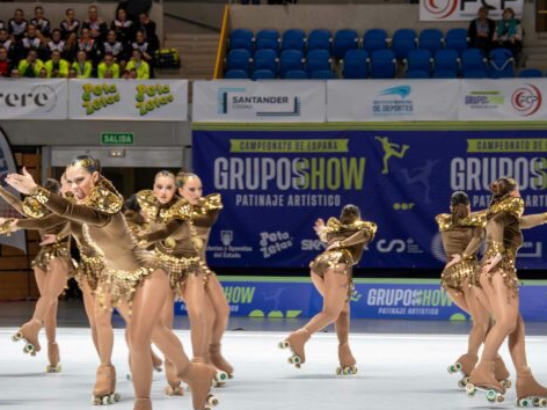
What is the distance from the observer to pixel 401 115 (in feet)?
86.2

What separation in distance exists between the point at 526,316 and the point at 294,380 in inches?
400

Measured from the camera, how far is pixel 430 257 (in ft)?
86.8

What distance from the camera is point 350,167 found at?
2673cm

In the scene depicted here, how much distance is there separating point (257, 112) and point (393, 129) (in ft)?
8.76

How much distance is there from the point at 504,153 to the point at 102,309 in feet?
52.4

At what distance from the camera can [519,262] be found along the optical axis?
26.3 metres

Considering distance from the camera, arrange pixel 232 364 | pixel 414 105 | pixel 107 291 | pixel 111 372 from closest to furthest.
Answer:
pixel 107 291, pixel 111 372, pixel 232 364, pixel 414 105

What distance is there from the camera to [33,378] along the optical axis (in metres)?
14.8

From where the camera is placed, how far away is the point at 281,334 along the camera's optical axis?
2112 cm

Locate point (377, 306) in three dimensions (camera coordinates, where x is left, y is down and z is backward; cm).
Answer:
(-189, 185, -2476)

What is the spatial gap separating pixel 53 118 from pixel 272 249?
5022mm

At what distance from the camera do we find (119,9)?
1127 inches

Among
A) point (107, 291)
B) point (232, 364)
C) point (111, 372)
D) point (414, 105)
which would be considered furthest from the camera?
point (414, 105)

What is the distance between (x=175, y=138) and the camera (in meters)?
27.3

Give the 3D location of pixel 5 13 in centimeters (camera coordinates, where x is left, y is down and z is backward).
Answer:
(585, -418, -2973)

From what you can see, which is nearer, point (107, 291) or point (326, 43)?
point (107, 291)

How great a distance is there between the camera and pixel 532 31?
28.5 meters

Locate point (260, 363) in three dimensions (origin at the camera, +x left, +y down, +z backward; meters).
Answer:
(0.16, 1.92, -16.51)

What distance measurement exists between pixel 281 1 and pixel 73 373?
16095 mm

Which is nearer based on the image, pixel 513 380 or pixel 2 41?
pixel 513 380

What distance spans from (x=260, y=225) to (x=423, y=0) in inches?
236
